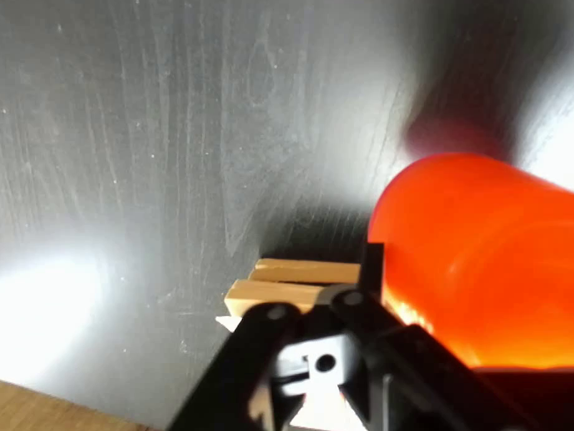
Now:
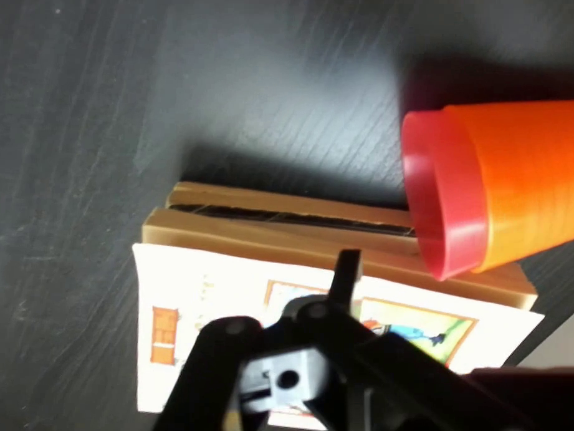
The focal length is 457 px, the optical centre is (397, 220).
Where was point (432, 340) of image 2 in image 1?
hidden
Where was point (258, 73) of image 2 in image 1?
[296, 176]
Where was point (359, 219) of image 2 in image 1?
hidden
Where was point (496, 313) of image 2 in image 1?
hidden
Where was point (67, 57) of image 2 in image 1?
[167, 184]
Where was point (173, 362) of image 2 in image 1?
hidden
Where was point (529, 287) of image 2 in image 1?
hidden
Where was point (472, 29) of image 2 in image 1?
[472, 112]
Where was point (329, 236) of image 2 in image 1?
hidden
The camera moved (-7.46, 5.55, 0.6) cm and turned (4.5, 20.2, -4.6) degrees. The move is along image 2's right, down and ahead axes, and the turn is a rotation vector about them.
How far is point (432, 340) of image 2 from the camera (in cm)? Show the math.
In image 1: hidden, so can't triangulate
Depth ≈ 24.9 cm
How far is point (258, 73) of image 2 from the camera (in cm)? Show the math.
In image 1: (296, 176)
Lens distortion: small
Corrected for the turn = (296, 176) rotated by (-4.5, -20.2, 4.6) degrees = (109, 192)
Disparity in x = 109 − 258 = -149 px
Pixels from centre = 109 − 397 = -288 px
Depth = (focal length × move right − pixels from centre × move ahead) / disparity = (457 × (-7.46) − (-288) × 0.6) / (-149) = (-3409.22 − (-172.8)) / (-149) = -3236.42 / (-149) = 21.7 cm
